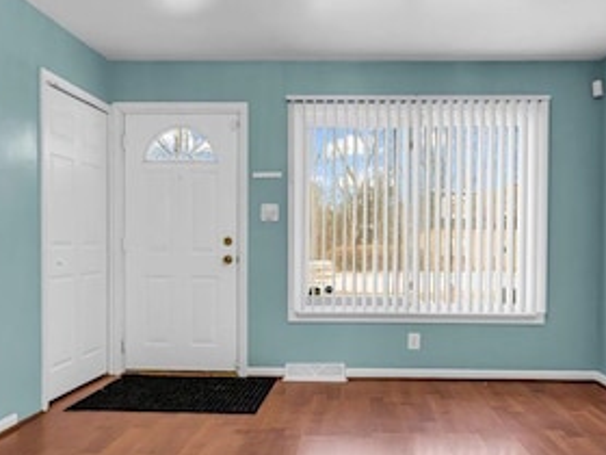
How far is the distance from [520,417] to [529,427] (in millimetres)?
231

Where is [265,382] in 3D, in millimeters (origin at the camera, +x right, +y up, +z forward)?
(-269, -1157, 4755)

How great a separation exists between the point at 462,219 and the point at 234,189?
1785mm

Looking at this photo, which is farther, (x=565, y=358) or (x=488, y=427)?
(x=565, y=358)

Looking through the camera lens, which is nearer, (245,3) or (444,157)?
(245,3)

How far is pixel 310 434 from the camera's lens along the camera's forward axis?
3.48 metres

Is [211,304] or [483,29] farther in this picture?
[211,304]

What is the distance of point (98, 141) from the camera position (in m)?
4.97

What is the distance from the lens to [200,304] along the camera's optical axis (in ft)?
16.7

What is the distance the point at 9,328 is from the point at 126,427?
33.9 inches

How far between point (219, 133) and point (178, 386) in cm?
195

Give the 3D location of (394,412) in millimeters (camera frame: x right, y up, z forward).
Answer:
(583, -1160, 3928)

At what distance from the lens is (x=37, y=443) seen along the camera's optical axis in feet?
11.3

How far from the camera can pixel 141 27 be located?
14.2 feet

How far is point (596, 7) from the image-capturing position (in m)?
3.75

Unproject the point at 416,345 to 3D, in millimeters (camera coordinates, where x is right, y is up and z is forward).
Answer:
(892, -920, 4886)

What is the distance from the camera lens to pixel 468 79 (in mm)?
4897

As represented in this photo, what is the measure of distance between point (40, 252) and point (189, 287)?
51.2 inches

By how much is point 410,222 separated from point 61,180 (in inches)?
98.3

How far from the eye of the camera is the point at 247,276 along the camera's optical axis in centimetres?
502

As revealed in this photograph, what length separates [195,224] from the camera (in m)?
5.11
